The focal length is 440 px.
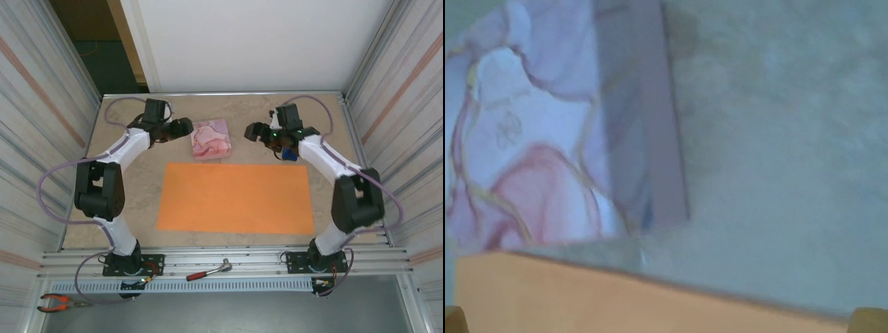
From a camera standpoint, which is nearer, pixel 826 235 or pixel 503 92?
pixel 826 235

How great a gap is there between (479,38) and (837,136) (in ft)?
0.73

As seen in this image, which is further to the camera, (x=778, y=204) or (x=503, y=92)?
(x=503, y=92)

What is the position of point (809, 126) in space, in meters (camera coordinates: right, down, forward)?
(0.072, -0.020, 0.223)

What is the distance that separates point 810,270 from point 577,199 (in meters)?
0.12

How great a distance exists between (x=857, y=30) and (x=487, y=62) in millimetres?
213

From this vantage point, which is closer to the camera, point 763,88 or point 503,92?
point 763,88

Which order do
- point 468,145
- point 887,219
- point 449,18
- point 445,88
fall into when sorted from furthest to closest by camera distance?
point 449,18 > point 445,88 > point 468,145 > point 887,219

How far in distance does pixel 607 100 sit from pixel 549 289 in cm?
17.8

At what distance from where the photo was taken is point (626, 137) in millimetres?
223

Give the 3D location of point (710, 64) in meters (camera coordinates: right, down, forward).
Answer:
(0.026, -0.059, 0.259)

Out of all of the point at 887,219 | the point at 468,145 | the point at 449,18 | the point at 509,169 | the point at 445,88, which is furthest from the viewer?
the point at 449,18

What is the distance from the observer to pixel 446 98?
299 mm

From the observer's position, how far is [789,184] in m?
0.23

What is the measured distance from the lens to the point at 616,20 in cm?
23.5

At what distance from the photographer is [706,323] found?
24.9 centimetres

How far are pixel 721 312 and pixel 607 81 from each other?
0.460 feet

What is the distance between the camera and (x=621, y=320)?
28.6 cm

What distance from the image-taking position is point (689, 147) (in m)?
0.26

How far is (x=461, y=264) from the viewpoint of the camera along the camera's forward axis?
401 millimetres

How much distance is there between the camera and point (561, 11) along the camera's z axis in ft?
0.76

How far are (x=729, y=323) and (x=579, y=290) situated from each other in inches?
4.66

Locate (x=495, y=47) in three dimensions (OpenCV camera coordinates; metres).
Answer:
(-0.106, -0.074, 0.267)
